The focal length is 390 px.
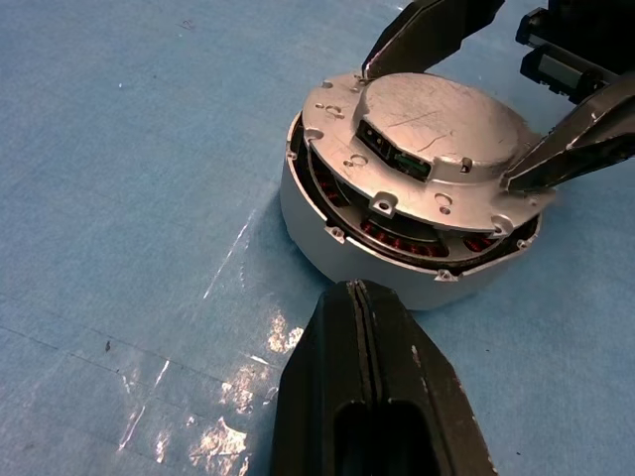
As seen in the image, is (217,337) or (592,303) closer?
(217,337)

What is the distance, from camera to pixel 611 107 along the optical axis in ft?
0.328

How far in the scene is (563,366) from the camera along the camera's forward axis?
0.143 meters

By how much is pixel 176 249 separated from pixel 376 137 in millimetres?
74

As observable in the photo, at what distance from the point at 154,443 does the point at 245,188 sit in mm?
91

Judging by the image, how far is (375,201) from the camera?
10.8 centimetres

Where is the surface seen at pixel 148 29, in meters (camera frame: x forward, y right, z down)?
(0.191, -0.085, -0.106)

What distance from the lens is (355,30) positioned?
231mm

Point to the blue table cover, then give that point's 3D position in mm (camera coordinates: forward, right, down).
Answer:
(229, 417), at (111, -25, 50)

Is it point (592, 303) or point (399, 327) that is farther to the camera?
point (592, 303)

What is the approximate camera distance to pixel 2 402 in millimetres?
102

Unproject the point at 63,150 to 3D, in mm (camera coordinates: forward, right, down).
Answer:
(145, -96, -34)

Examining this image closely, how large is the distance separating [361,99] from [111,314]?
10.1 cm

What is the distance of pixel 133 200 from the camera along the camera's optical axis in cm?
13.8

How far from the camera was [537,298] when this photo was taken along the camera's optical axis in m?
0.155

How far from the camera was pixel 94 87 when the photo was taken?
165 mm

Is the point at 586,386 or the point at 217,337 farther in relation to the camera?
the point at 586,386

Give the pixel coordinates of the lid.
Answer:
[437, 139]

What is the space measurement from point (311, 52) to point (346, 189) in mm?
131

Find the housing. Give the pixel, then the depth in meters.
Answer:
(327,233), 0.111 meters
